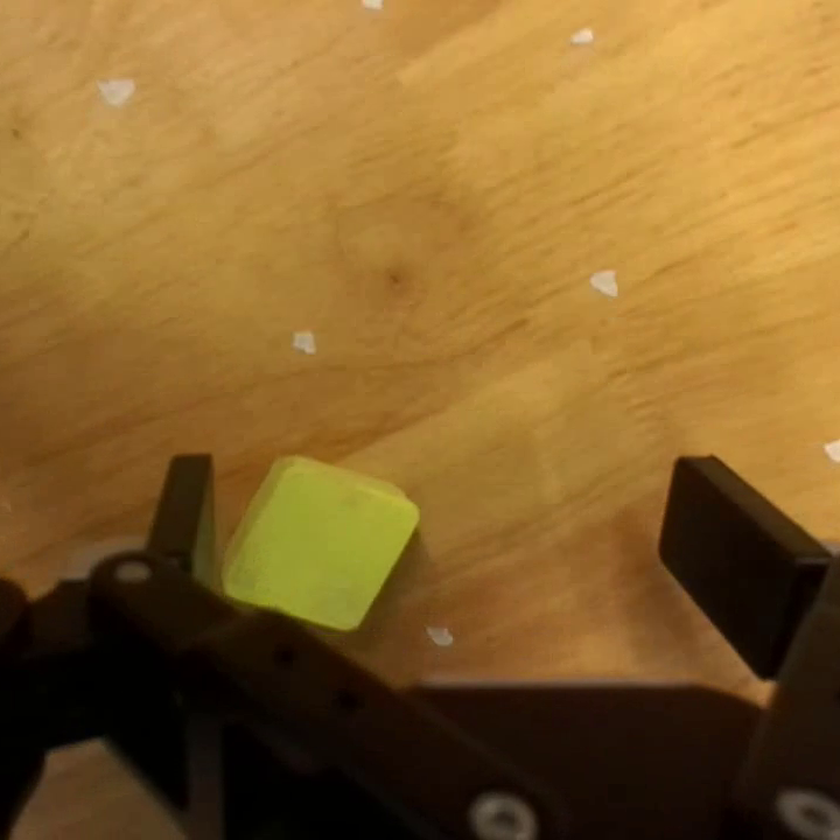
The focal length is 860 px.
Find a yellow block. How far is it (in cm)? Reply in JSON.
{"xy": [323, 532], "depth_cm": 17.5}
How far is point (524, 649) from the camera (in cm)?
20.1
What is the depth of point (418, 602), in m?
0.200
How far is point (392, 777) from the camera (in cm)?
7.2
